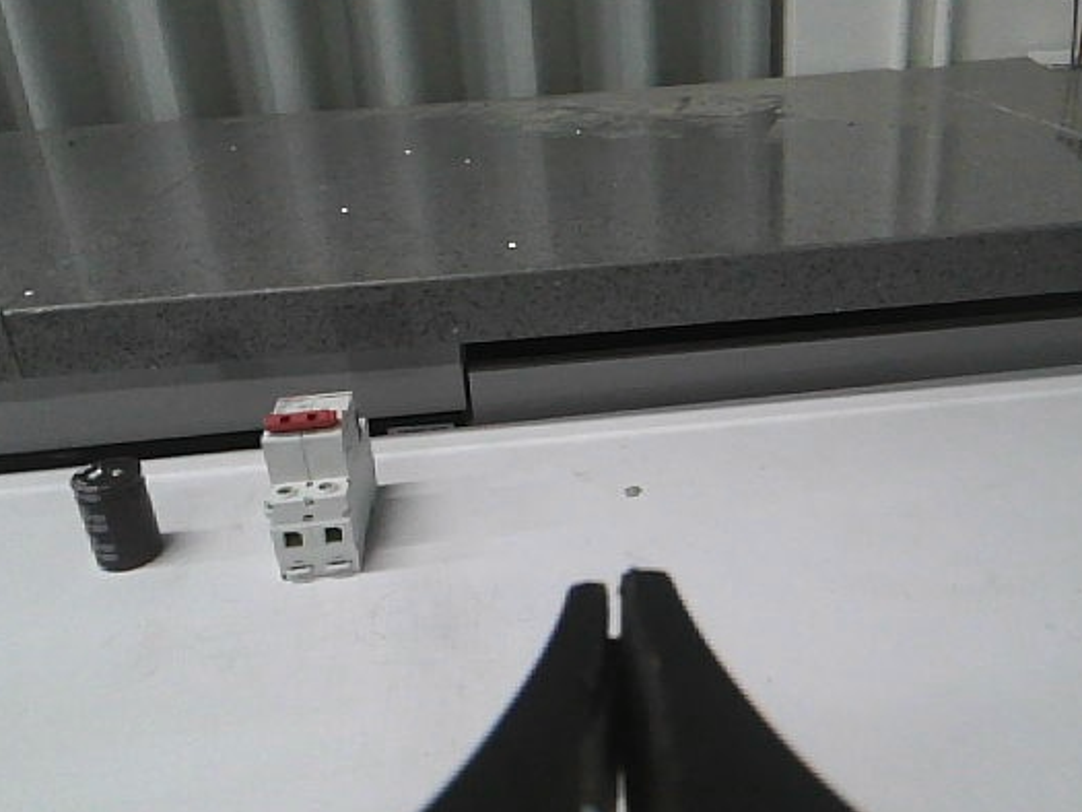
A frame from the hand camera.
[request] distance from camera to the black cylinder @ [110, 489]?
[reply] approx. 18.3in
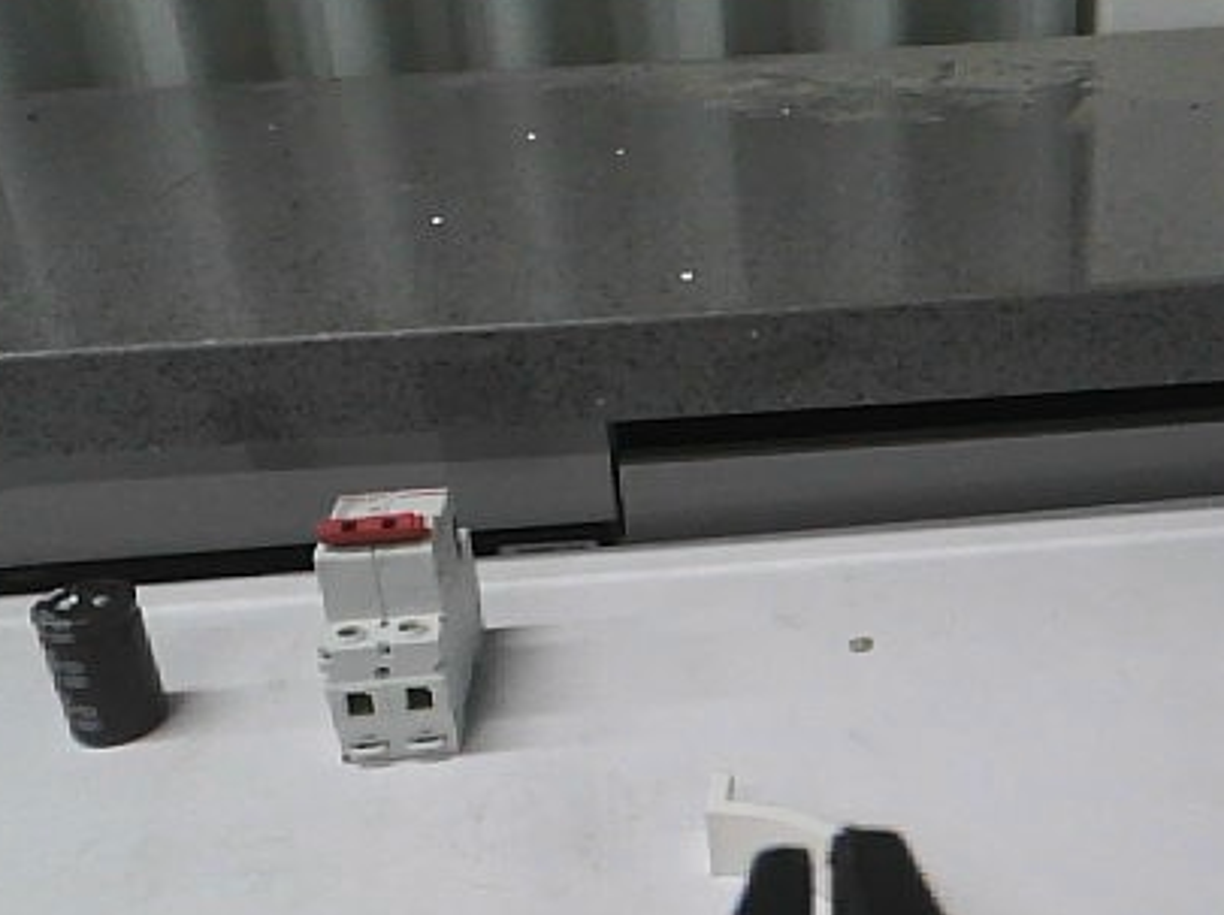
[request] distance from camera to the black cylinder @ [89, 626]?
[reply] approx. 18.2in
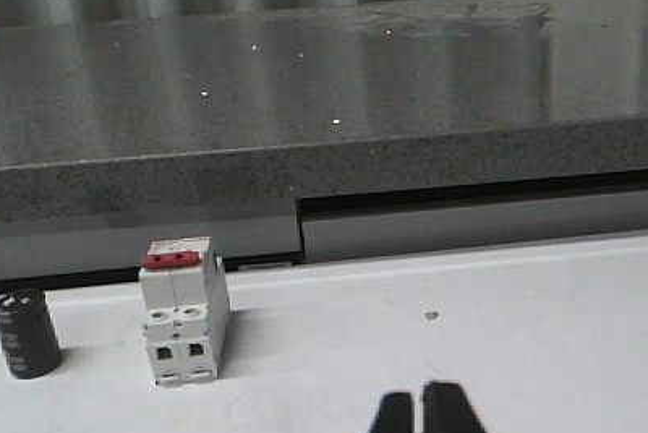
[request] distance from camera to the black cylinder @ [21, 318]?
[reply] approx. 18.3in
